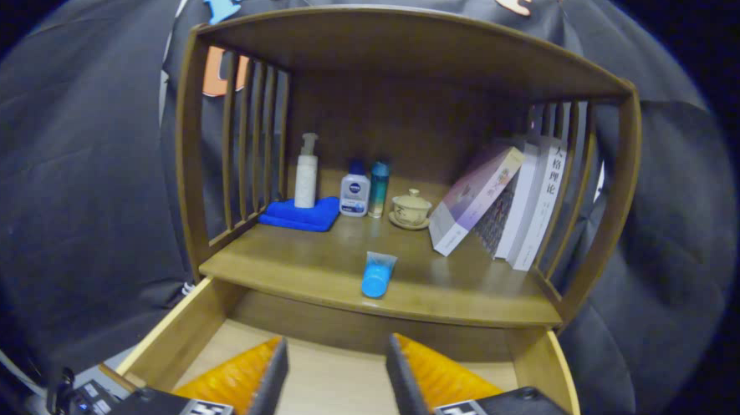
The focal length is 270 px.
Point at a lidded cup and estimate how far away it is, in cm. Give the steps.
Position in the image: (411, 208)
Opposite edges: (390, 205), (431, 212)
Apparent span = √((431 − 390)² + (212 − 205)²) = 42 px
Real span ≈ 8.2 cm
Depth = focal length × real span / apparent span = 270 × 8.2 / 42 = 52.7 cm
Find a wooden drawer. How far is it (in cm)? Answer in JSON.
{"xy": [181, 331], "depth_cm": 27.6}
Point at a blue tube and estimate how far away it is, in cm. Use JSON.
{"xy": [377, 274], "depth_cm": 31.2}
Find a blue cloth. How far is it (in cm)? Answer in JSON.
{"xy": [302, 215], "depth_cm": 49.7}
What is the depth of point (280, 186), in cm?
59.9
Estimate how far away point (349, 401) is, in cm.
27.8
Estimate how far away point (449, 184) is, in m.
0.542
